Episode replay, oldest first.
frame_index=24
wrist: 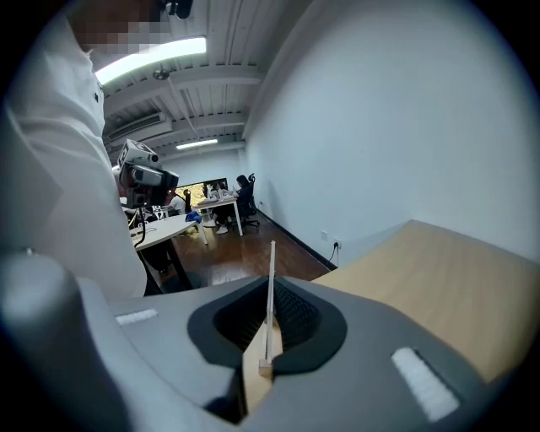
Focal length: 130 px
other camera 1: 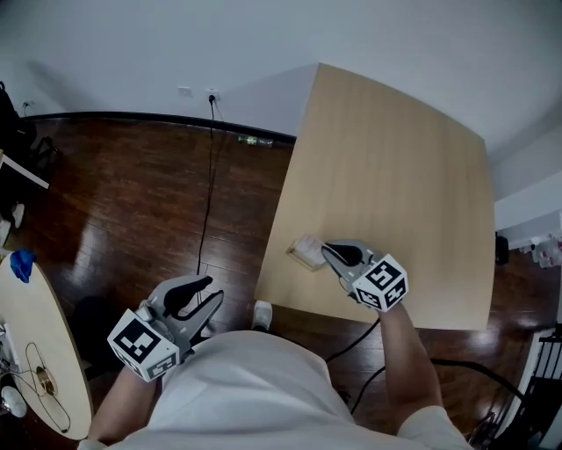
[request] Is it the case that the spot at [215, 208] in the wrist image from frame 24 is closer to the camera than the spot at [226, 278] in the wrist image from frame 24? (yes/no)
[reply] no
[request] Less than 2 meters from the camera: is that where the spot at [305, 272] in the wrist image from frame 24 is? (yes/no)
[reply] yes
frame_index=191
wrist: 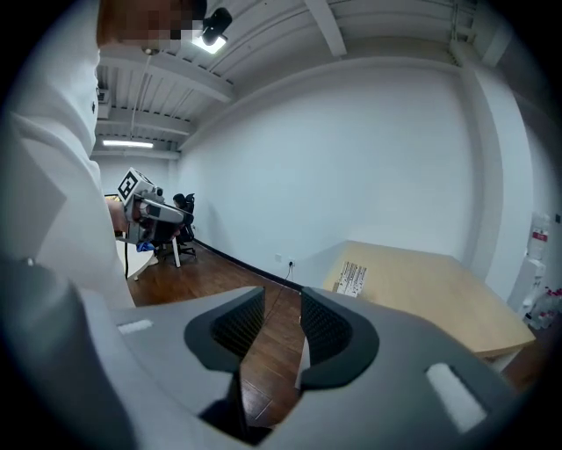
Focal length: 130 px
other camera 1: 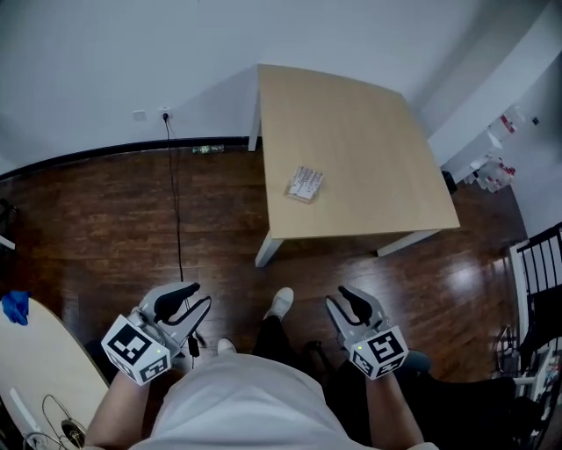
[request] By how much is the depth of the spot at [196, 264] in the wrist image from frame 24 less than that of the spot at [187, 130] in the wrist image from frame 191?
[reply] 0.77 meters
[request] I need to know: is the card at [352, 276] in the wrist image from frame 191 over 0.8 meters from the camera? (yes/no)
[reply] no
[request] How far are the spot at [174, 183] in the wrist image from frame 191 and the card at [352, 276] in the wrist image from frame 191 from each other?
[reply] about 4.91 meters
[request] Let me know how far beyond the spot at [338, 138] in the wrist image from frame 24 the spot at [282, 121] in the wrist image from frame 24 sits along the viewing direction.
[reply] about 0.69 meters
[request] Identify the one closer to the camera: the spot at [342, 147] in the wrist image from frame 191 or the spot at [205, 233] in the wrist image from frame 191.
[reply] the spot at [342, 147] in the wrist image from frame 191
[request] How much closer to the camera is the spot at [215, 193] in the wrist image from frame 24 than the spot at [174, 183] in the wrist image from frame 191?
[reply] 0.76 meters
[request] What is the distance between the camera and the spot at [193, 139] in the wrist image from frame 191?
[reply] about 2.59 meters
